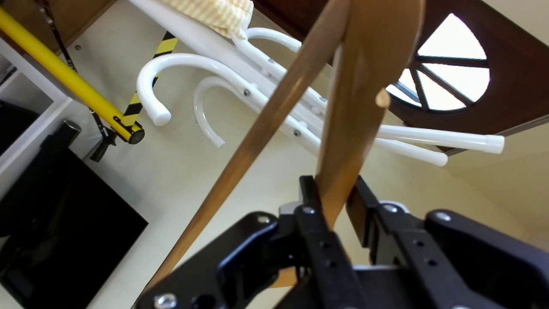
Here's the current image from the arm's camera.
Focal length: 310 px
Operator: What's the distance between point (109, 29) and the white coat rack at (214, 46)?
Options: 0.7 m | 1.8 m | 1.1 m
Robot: 1.8 m
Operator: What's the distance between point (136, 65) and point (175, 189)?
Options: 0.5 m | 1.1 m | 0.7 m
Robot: 0.7 m
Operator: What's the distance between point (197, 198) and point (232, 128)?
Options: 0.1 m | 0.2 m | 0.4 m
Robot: 0.4 m
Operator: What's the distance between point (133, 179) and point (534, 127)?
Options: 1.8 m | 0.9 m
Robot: 1.8 m
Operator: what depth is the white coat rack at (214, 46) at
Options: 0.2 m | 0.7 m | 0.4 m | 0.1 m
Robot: 0.4 m
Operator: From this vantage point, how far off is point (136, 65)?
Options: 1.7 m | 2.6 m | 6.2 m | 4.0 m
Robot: 1.7 m
